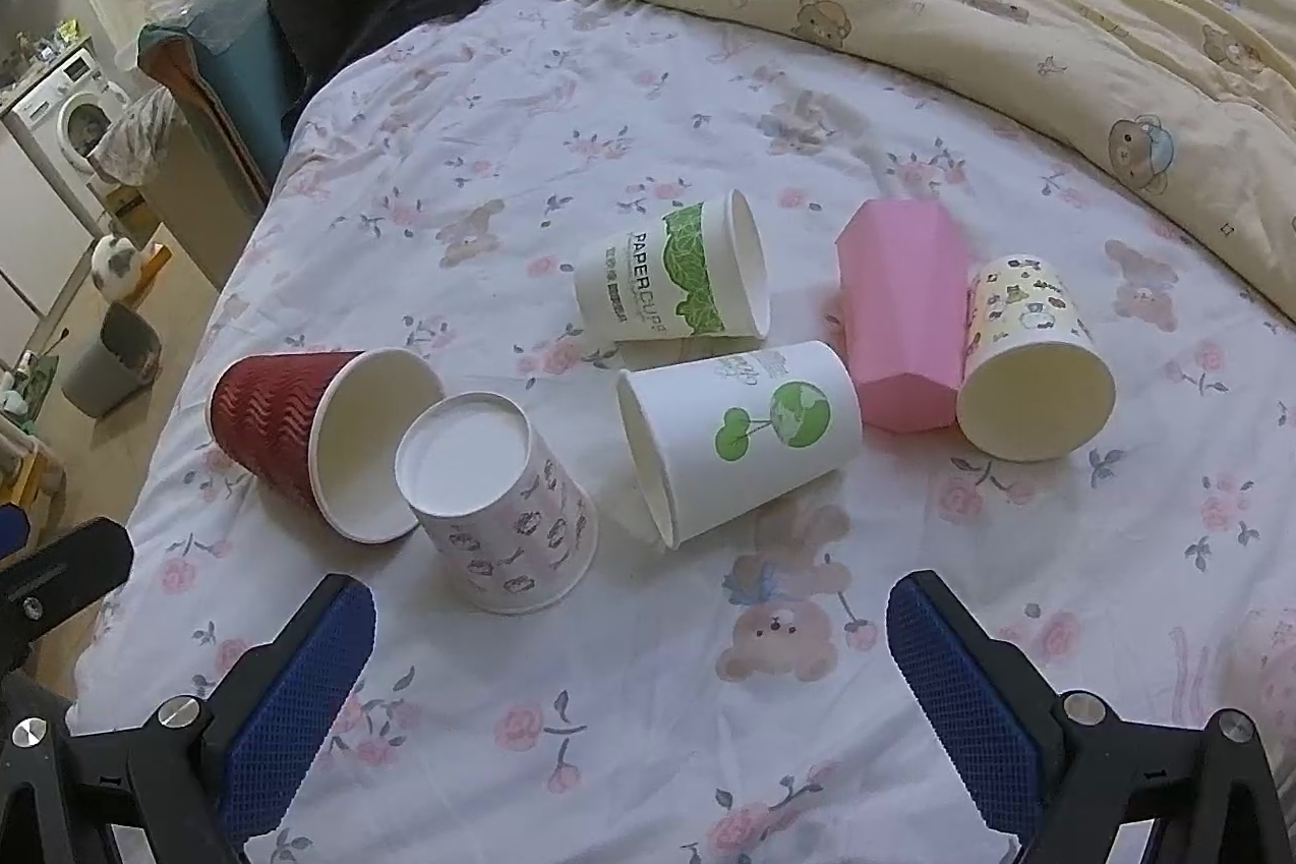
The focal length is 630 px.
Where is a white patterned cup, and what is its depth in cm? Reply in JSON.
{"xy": [504, 513], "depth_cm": 20.7}
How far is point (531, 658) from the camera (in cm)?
23.3
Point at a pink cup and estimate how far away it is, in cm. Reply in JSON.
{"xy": [900, 325], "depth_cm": 24.0}
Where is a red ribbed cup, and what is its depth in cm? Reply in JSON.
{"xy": [290, 411], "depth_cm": 23.7}
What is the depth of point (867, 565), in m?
0.23
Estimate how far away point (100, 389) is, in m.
1.14
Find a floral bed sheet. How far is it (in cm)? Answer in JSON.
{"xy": [656, 742], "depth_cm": 20.1}
